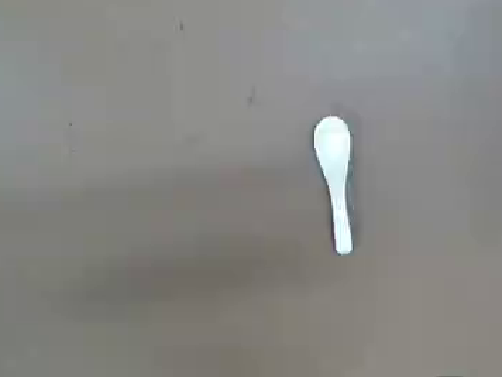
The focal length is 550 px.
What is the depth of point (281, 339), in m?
0.612
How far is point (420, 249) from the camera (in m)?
0.591
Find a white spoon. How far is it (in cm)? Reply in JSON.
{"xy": [332, 132], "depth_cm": 55.9}
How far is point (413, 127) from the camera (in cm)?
56.7
